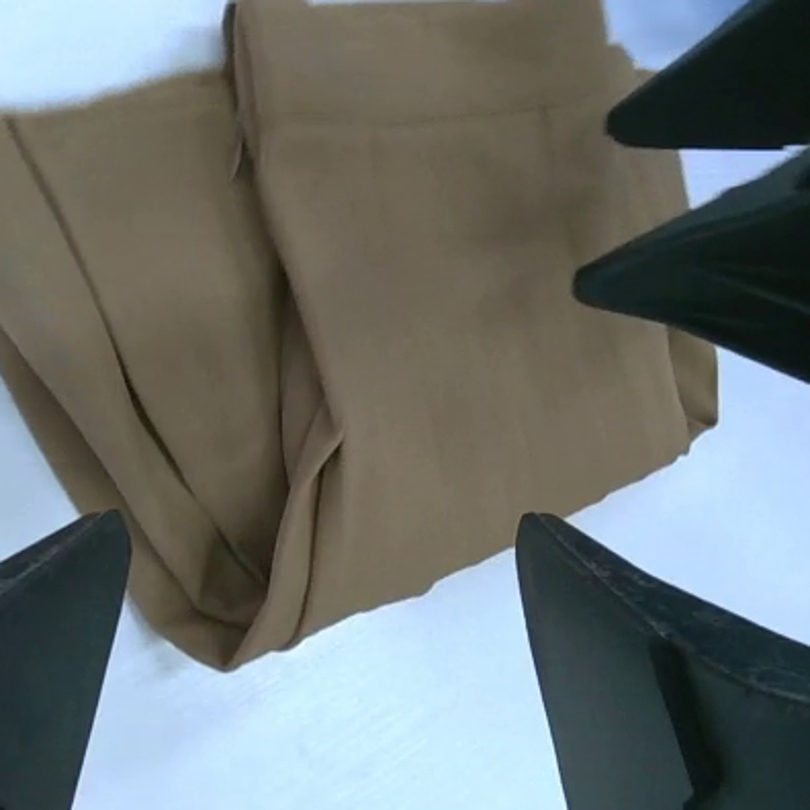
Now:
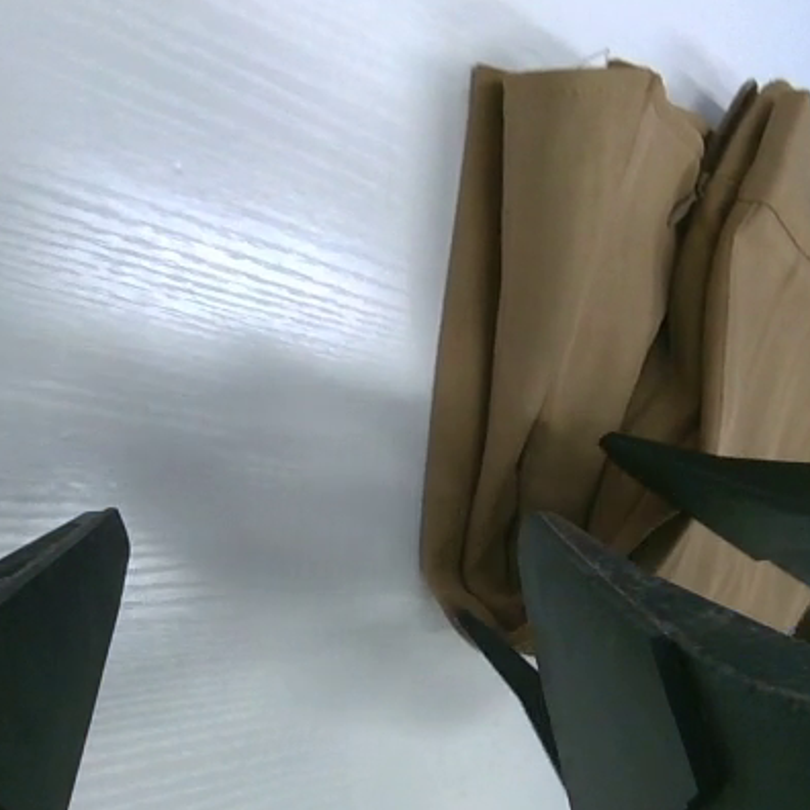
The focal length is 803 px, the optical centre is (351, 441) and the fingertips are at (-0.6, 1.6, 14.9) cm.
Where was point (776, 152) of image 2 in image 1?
[262, 60]
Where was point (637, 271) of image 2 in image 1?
[186, 260]
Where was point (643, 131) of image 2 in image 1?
[48, 159]
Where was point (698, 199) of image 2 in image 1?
[243, 141]
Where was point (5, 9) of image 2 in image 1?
out of view
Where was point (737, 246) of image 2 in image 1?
[268, 177]
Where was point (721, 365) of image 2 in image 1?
[305, 293]
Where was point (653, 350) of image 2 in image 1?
[277, 300]
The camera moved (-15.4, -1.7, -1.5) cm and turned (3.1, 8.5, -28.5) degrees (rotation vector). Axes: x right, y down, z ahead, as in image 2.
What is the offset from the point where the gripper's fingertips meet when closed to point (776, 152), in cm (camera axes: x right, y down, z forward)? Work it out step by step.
Match in image 1: (262, 60)
Lens distortion: small
Corrected for the turn = (262, 60) rotated by (-3.1, -8.5, 28.5) degrees = (329, 82)
Disparity in x = 329 − 776 = -447 px
Pixels from centre = 329 − 351 = -22 px
Depth = (focal length × move right − pixels from centre × move ahead) / disparity = (803 × (-15.4) − (-22) × (-1.5)) / (-447) = (-12366.2 − 33) / (-447) = -12399.2 / (-447) = 27.7 cm
Right of the camera ≈ 14.8 cm
Down from the camera ≈ -10.1 cm
Offset = (right, down, depth) − fingertips = (14.8, -10.1, 27.7) − (-0.6, 1.6, 14.9) = (15.4, -11.7, 12.8) cm
Would the fingertips close on that exact spot? no
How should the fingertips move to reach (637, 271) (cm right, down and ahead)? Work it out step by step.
Match in image 1: (186, 260)
Lens distortion: small
Corrected for the turn = (186, 260) rotated by (-3.1, -8.5, 28.5) degrees = (165, 211)
Disparity in x = 165 − 637 = -472 px
Pixels from centre = 165 − 351 = -186 px
Depth = (focal length × move right − pixels from centre × move ahead) / disparity = (803 × (-15.4) − (-186) × (-1.5)) / (-472) = (-12366.2 − 279) / (-472) = -12645.2 / (-472) = 26.8 cm
Right of the camera = (x − centre x) × depth / focal length = (637 − 351) × 26.8 / 803 = 9.5 cm
Down from the camera = (y − centre y) × depth / focal length = (271 − 441) × 26.8 / 803 = -5.7 cm
Offset = (right, down, depth) − fingertips = (9.5, -5.7, 26.8) − (-0.6, 1.6, 14.9) = (10.1, -7.3, 11.9) cm
Would the fingertips close on that exact spot? no
